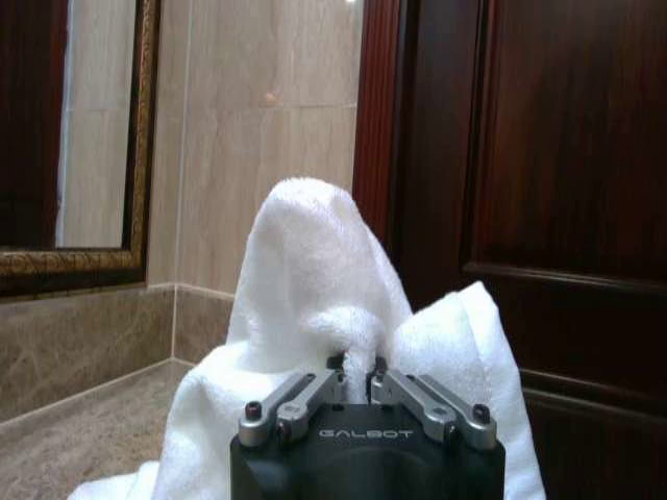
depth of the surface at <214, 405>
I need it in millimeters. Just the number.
213

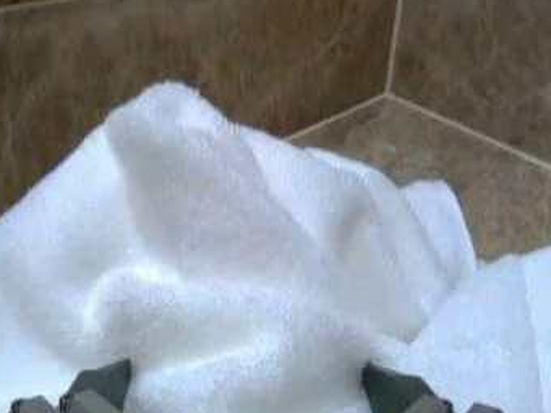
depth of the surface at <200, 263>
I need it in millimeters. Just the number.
199

